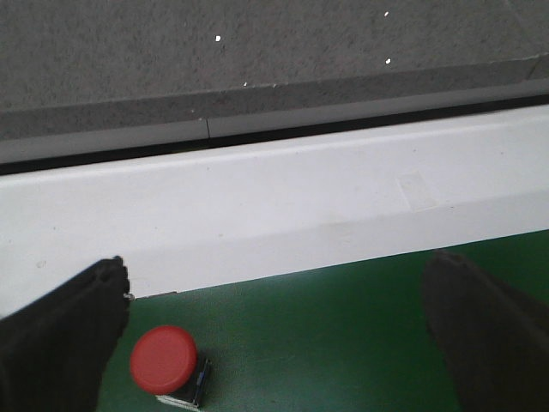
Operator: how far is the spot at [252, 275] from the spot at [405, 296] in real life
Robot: 5.8 in.
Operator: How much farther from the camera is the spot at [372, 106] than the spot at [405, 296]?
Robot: 6.4 in.
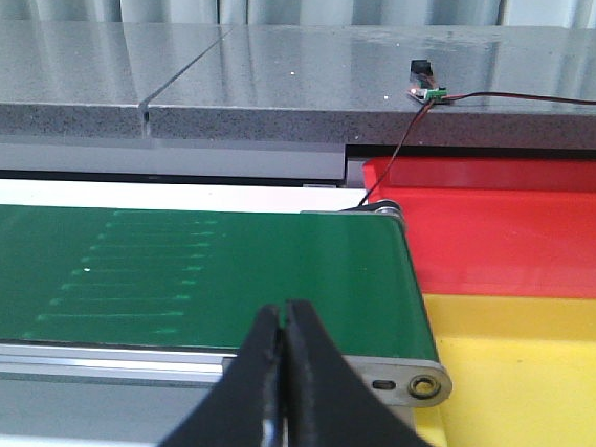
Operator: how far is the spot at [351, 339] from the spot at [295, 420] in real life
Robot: 7.4 in.
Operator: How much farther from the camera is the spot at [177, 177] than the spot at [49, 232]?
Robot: 9.6 in.
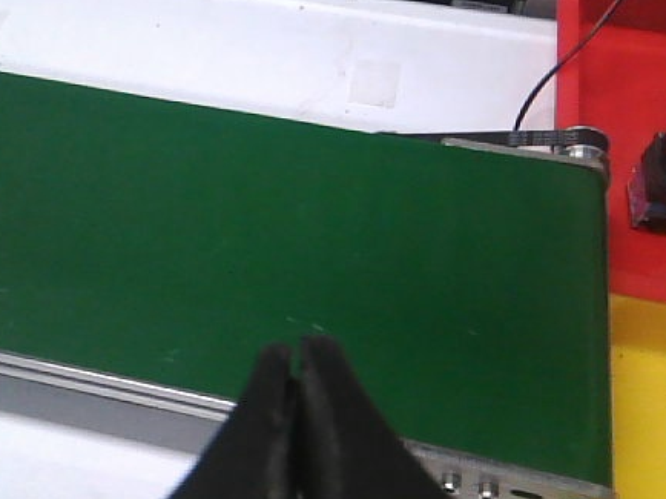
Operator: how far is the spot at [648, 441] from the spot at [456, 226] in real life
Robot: 5.3 in.
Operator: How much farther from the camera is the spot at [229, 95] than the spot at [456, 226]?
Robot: 5.4 in.
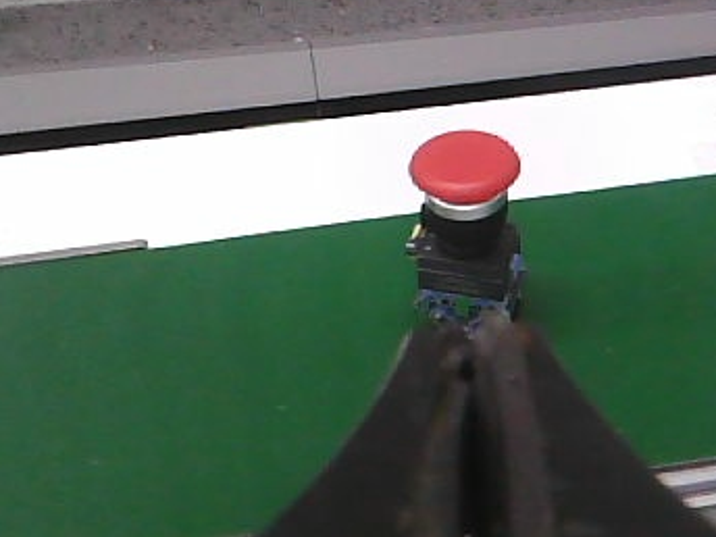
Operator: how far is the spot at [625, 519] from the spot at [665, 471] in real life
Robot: 10.6 in.
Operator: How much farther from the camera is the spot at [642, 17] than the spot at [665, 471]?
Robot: 10.9 in.
